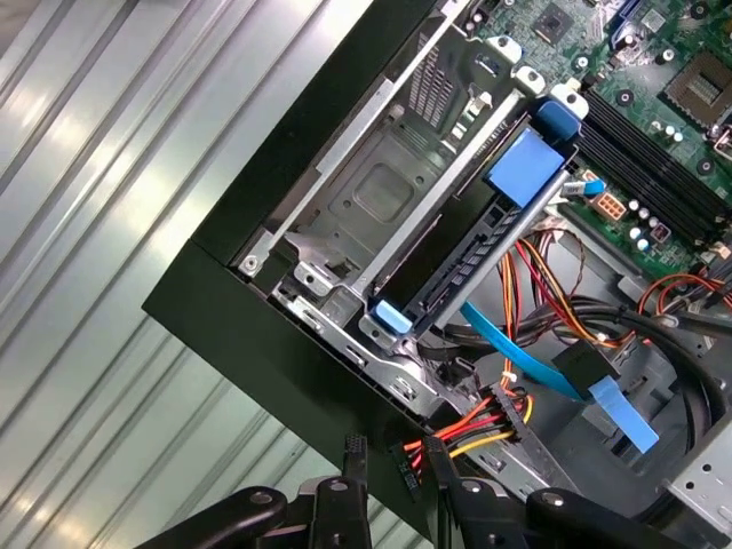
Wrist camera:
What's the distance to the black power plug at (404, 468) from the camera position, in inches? approximately 6.7 inches
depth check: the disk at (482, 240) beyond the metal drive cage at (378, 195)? nope
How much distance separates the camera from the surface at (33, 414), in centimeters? approximately 37.1 centimeters
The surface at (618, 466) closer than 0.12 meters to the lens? nope
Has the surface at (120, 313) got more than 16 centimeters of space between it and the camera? yep
